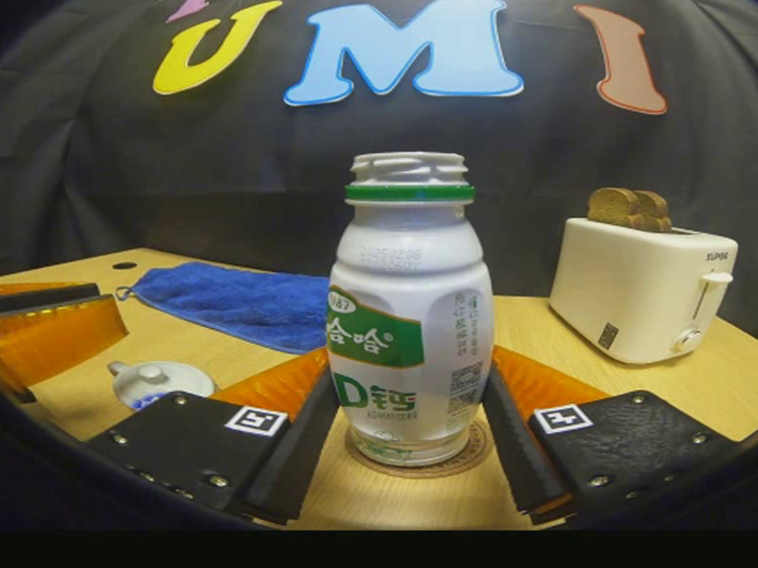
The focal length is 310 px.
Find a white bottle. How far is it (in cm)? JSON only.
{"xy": [412, 305], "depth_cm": 8.6}
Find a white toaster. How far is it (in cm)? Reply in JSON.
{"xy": [640, 281], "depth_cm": 19.6}
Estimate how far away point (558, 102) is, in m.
0.336
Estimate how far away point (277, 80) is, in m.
0.409
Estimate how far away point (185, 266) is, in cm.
41.5
